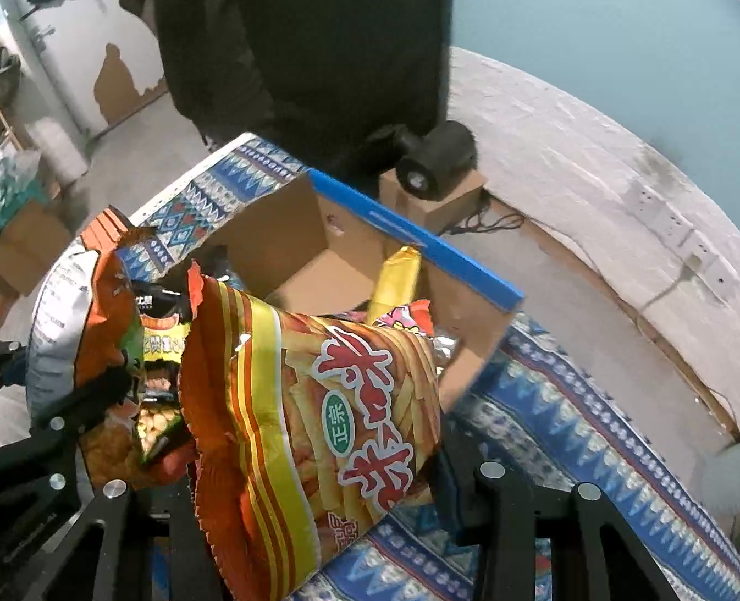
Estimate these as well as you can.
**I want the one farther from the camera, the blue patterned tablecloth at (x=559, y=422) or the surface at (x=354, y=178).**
the surface at (x=354, y=178)

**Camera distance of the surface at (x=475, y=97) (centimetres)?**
70.3 centimetres

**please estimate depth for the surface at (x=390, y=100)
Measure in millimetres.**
660 millimetres

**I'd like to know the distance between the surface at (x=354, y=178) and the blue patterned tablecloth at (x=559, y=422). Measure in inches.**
27.1 inches

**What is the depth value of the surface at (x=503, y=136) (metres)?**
0.727 metres

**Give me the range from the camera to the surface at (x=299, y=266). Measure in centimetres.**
37.2 centimetres

